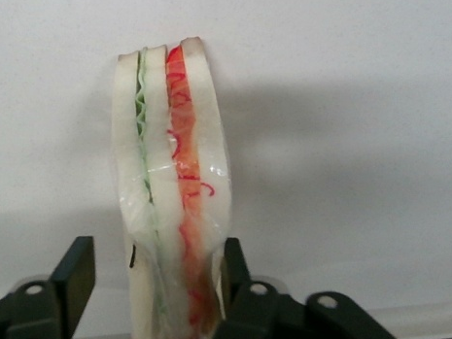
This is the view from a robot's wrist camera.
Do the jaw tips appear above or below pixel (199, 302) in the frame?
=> In the frame, the jaw tips are above pixel (199, 302).
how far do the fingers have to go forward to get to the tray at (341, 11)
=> The along-axis distance from the fingertips to the tray at (341, 11) works out to 5.8 cm.
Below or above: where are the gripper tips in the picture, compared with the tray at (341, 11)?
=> In the picture, the gripper tips are below the tray at (341, 11).
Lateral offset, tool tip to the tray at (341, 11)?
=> The lateral offset of the tray at (341, 11) from the gripper fingertips is 9.6 cm to the right.
